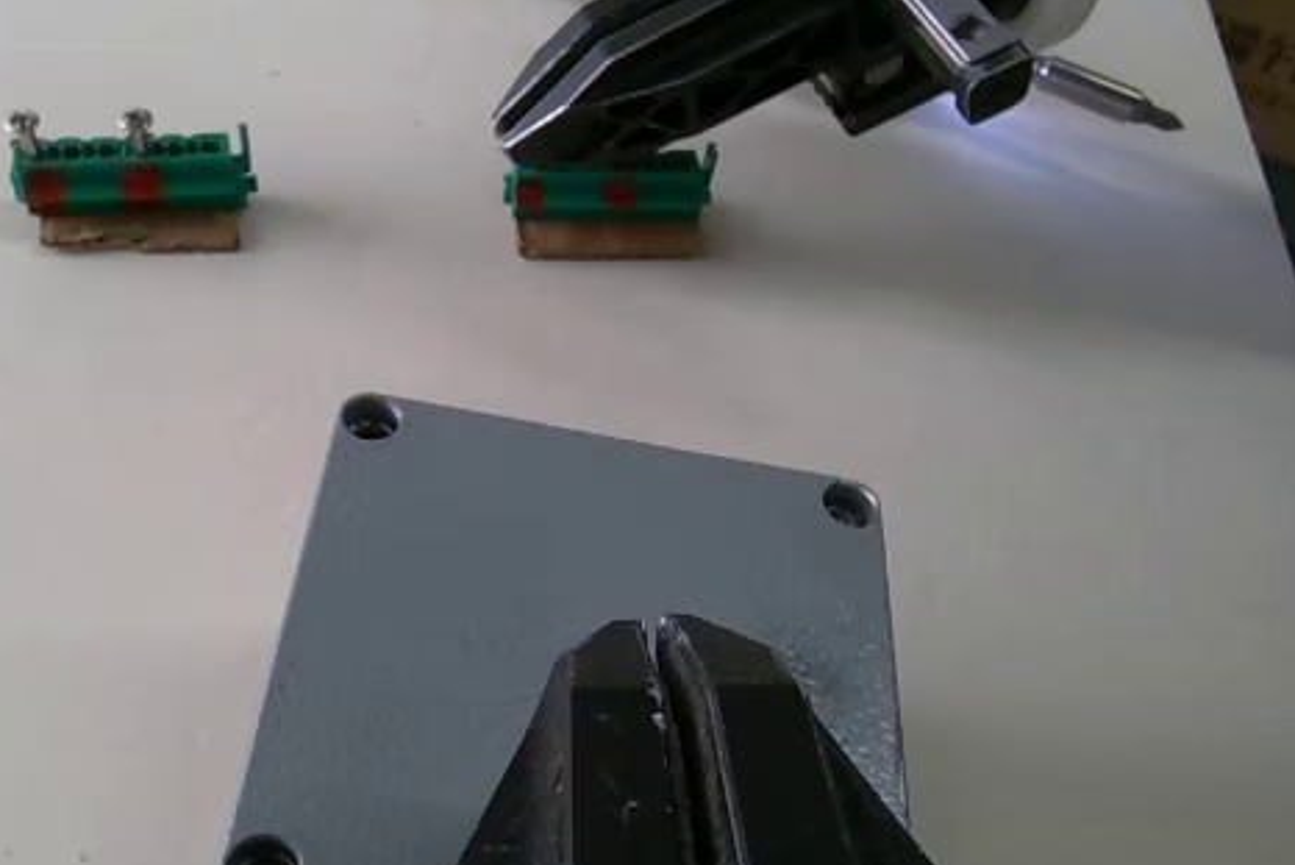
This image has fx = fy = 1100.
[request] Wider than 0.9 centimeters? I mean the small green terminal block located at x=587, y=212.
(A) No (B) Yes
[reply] B
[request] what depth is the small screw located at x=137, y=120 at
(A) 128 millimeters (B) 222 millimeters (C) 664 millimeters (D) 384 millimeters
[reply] B
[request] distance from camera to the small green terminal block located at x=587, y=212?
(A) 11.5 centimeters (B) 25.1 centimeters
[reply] B
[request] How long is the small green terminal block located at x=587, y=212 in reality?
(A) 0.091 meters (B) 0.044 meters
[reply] B
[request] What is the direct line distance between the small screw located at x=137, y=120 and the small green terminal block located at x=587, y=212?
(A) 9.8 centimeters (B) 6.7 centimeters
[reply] A
